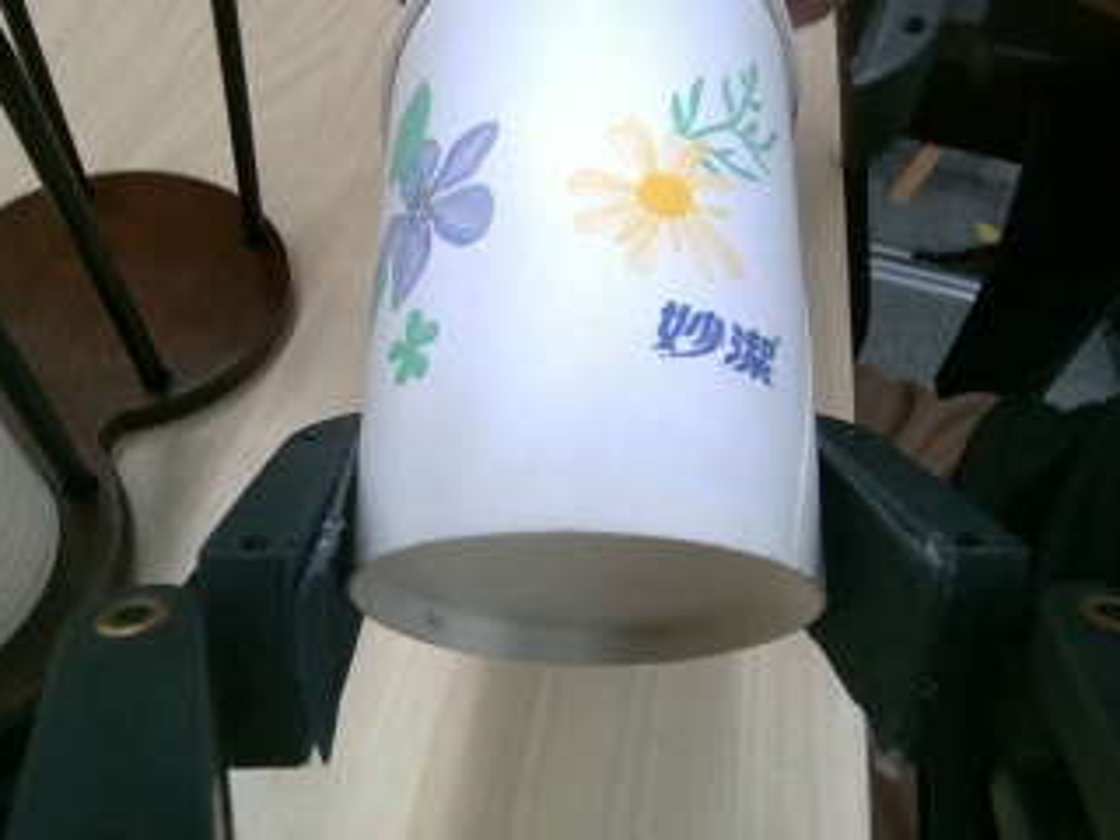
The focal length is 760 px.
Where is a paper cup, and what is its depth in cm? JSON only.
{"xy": [589, 481], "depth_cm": 6.7}
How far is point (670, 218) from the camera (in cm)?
7.3
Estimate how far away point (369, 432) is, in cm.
8.1
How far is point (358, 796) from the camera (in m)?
0.174
